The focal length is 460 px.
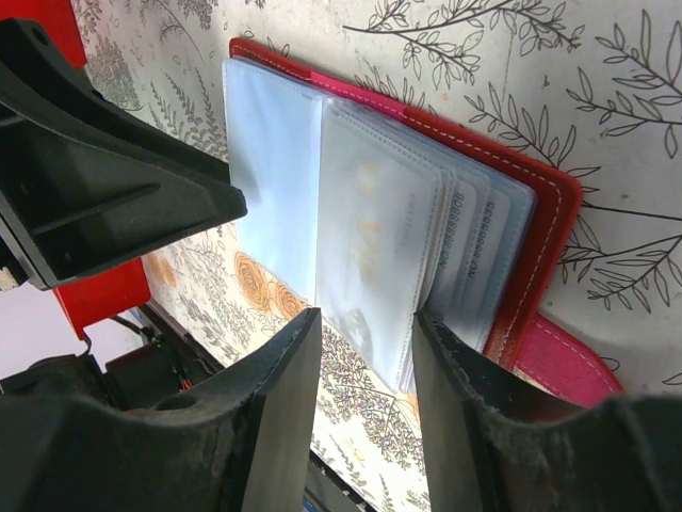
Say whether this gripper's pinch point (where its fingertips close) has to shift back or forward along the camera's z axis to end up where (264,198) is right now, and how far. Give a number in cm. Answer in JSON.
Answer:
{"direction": "forward", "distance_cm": 5.5}

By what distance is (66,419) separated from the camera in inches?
1.35

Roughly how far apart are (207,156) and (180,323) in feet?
0.928

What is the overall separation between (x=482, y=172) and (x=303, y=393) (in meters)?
0.072

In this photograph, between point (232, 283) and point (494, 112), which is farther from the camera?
point (232, 283)

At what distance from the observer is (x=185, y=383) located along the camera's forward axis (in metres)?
0.477

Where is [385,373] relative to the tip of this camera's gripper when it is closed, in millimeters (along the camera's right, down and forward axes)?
(9, 24, 24)

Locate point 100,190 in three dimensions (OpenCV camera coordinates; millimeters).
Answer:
(-95, -26, 188)

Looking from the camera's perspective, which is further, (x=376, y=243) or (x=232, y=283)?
(x=232, y=283)

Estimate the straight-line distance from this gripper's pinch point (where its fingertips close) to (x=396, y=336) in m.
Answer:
0.018

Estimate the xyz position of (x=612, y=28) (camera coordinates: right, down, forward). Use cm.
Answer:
(5.5, -4.6, 9.0)

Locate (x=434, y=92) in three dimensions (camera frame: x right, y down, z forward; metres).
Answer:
(0.026, -0.046, 0.129)

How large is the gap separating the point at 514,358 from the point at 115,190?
0.162 m

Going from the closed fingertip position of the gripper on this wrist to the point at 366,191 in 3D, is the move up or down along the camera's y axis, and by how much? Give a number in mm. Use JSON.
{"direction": "up", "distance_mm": 41}

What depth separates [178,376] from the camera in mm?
475

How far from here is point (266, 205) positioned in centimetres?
20.5

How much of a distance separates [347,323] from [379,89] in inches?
3.44

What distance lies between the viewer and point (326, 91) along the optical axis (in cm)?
16.1

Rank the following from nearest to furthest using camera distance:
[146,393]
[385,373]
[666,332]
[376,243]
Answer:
[666,332] → [376,243] → [385,373] → [146,393]

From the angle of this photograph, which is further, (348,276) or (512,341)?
(348,276)

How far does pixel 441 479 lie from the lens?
0.285 ft

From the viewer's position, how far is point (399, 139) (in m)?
0.135

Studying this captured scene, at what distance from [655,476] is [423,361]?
89mm

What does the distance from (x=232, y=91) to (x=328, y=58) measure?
56mm

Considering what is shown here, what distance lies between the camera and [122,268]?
480 mm

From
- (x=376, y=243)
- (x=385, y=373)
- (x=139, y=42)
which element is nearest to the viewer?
(x=376, y=243)

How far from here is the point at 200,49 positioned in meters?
0.229
